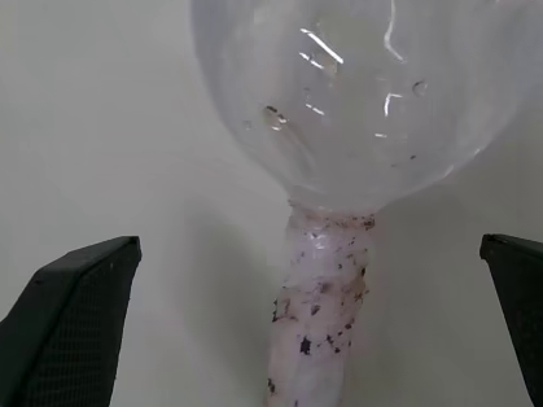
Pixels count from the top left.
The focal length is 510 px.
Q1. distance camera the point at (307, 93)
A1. 112 mm

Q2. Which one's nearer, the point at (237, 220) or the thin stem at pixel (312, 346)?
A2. the thin stem at pixel (312, 346)

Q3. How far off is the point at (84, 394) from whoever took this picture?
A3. 72 mm

